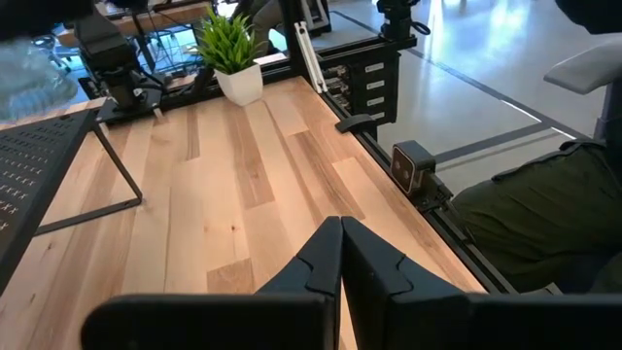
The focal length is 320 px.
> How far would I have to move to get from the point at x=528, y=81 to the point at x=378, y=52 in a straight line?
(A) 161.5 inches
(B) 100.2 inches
B
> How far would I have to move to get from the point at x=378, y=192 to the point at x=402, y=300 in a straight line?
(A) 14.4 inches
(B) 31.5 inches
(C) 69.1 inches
A
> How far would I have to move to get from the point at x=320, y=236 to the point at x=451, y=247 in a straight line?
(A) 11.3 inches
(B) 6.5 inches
A
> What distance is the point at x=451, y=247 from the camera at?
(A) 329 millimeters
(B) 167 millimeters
A
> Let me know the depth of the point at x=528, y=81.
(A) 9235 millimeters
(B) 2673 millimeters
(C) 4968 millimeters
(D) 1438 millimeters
B
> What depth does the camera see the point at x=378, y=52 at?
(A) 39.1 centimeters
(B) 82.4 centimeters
B
